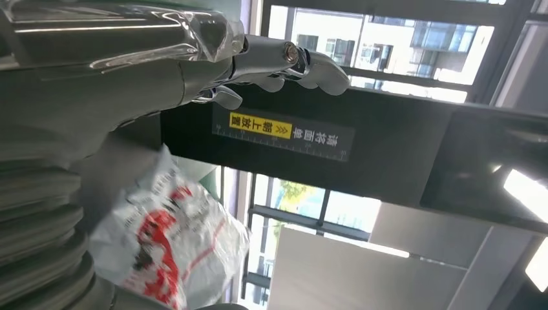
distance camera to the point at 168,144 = 442 millimetres
